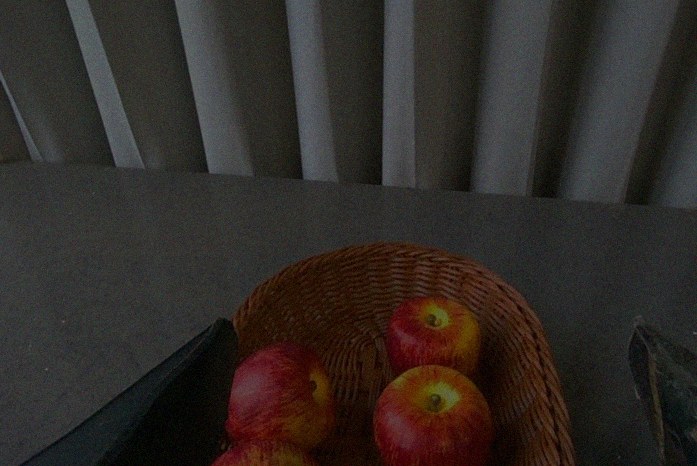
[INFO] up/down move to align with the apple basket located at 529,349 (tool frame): Down: 168 mm
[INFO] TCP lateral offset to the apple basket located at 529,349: Right: 93 mm
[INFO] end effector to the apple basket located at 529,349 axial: 174 mm
